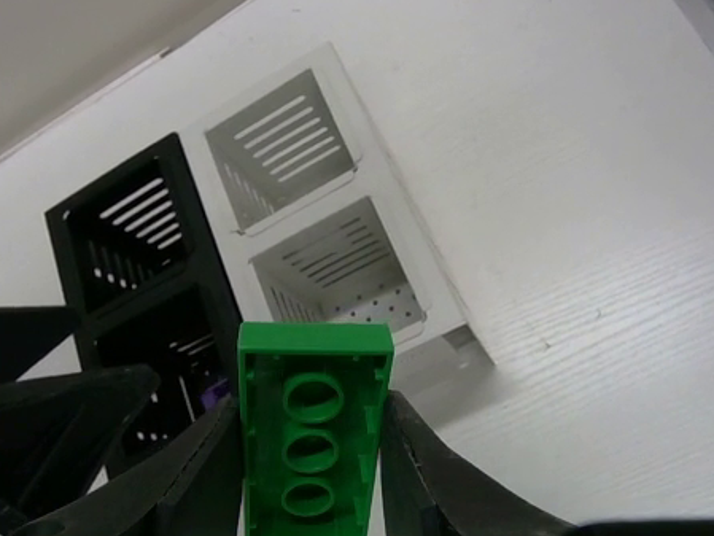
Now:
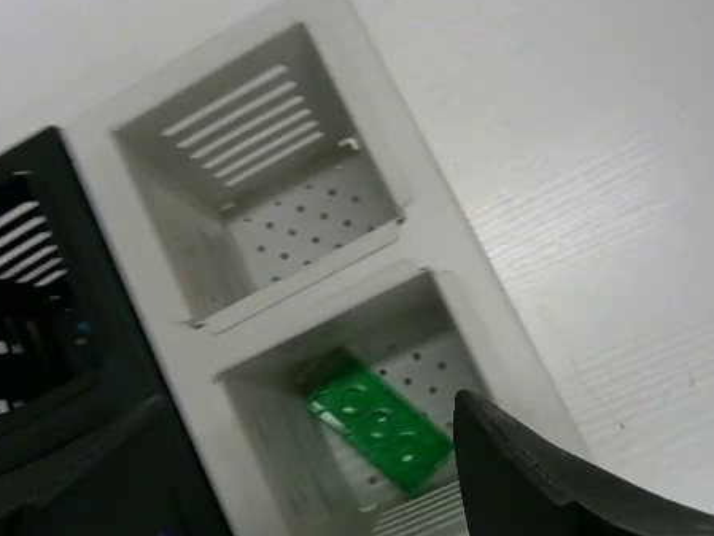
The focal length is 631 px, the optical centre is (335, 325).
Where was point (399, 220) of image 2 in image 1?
[354, 169]
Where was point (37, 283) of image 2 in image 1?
[160, 245]
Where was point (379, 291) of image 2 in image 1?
[341, 208]
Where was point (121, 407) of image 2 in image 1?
[197, 280]
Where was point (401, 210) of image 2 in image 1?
[356, 164]
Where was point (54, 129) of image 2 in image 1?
[175, 134]
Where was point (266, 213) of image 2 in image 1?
[306, 203]
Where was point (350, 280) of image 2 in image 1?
[326, 203]
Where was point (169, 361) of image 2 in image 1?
[225, 253]
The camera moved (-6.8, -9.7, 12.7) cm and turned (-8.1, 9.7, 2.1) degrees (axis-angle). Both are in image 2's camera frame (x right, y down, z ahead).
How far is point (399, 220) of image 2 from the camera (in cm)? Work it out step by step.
Match in image 1: (354, 169)
Lens distortion: small
Corrected for the turn = (354, 169) rotated by (8.1, -9.7, -2.1) degrees = (237, 69)
Disparity in x = 237 - 399 = -162 px
Pixels from centre = 237 - 335 = -98 px
Depth = (focal length * move right - pixels from centre * move ahead) / disparity = (631 * (-6.8) - (-98) * 12.7) / (-162) = (-4290.8 - (-1244.6)) / (-162) = -3046.2 / (-162) = 18.8 cm
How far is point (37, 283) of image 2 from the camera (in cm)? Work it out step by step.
Match in image 1: (160, 245)
Lens distortion: small
Corrected for the turn = (160, 245) rotated by (8.1, -9.7, -2.1) degrees = (26, 153)
Disparity in y = 153 - 283 = -130 px
Pixels from centre = 153 - 325 = -172 px
Depth = (focal length * move down - pixels from centre * move ahead) / disparity = (631 * (-9.7) - (-172) * 12.7) / (-130) = (-6120.7 - (-2184.4)) / (-130) = -3936.3 / (-130) = 30.3 cm
